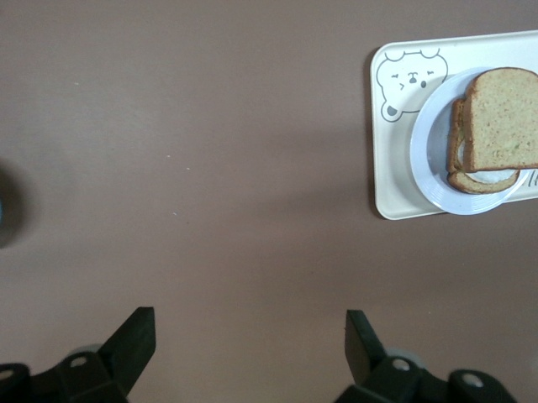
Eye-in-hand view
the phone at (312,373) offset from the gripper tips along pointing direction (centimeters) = Not in view
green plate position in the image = No green plate in view
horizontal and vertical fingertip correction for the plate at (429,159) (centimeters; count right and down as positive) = +26, -10
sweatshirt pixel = Not visible
